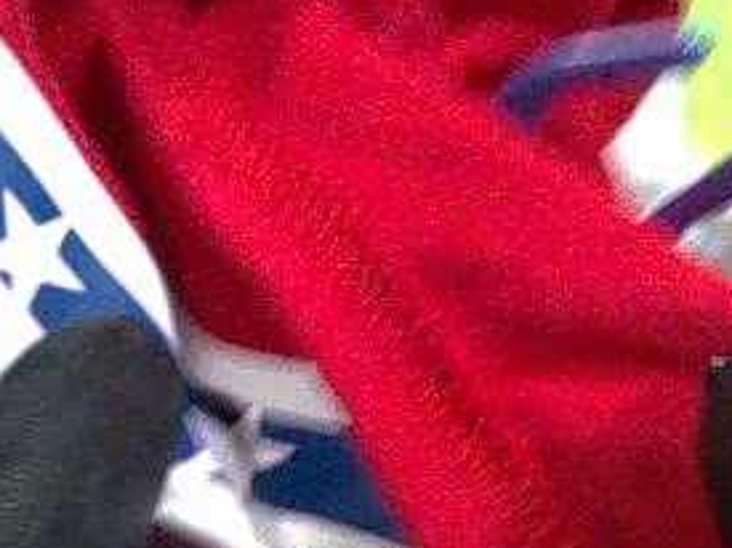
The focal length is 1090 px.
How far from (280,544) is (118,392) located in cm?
3.2

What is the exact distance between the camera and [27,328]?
0.359 feet

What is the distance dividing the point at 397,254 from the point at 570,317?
0.020 metres

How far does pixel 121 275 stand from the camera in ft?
0.375

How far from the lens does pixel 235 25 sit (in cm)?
13.2

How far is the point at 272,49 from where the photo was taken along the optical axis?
5.14 inches

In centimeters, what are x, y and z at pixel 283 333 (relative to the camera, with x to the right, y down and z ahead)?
(-0.9, 0.7, 11.3)

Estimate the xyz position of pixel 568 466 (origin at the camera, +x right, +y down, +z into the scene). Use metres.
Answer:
(0.020, 0.019, 0.106)

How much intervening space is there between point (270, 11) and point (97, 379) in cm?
6.1

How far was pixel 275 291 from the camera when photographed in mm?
112

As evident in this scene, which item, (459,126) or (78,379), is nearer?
(78,379)

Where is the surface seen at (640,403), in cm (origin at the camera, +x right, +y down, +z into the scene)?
(2.8, 1.3, 11.0)

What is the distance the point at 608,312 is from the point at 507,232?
0.56 inches

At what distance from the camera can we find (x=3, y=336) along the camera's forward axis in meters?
0.108

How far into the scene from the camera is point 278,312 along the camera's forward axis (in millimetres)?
112

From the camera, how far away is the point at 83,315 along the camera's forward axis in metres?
0.112

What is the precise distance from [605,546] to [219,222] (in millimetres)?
51

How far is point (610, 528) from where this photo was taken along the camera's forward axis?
10.2cm

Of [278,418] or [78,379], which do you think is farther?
[278,418]

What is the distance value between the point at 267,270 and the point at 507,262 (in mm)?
26
